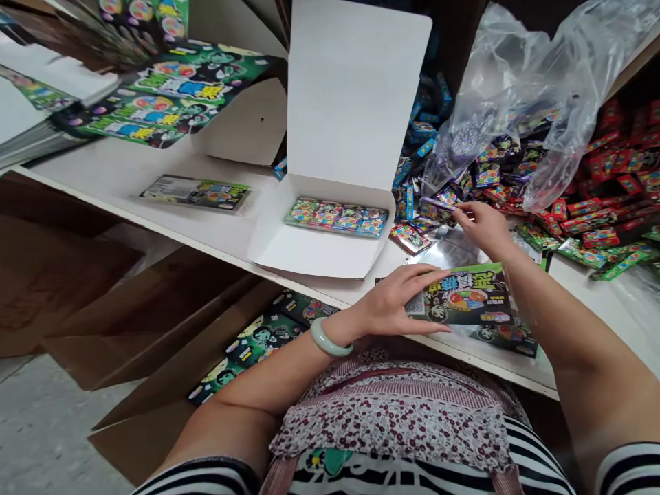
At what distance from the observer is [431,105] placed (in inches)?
16.63

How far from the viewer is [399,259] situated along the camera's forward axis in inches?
15.28

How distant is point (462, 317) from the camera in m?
0.206

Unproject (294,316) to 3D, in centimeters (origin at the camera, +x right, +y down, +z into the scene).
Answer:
(-10.0, 28.2, 74.0)

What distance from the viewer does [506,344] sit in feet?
0.913

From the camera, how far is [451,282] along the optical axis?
0.231m

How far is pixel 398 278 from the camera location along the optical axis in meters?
0.247

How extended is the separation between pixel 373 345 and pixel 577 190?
569 millimetres

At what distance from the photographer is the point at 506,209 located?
1.210 ft

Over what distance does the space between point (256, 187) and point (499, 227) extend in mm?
494

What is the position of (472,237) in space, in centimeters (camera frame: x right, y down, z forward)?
(21.1, -2.0, 28.9)

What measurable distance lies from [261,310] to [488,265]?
2.354 ft

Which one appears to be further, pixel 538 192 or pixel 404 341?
pixel 404 341

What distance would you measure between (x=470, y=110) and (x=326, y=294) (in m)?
0.519

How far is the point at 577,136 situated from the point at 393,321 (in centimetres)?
43.0

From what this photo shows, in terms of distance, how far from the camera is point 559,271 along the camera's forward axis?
319 mm

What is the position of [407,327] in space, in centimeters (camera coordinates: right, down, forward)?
(8.6, 11.9, 23.3)

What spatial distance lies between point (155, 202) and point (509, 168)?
0.708 m

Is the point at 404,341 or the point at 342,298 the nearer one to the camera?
the point at 342,298

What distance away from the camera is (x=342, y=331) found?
0.268 metres
